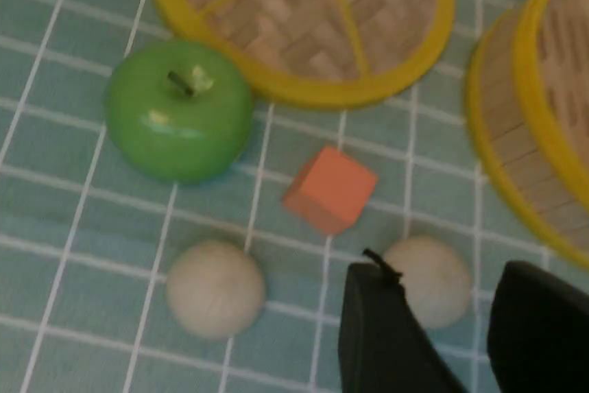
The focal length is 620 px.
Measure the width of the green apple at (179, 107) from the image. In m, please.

0.075 m

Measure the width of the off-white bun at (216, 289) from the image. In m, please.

0.048 m

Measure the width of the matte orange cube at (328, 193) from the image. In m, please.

0.039 m

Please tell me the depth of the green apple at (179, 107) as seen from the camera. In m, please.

0.300 m

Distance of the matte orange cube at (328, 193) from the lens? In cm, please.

33.8 cm

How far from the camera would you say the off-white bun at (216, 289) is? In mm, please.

300 mm

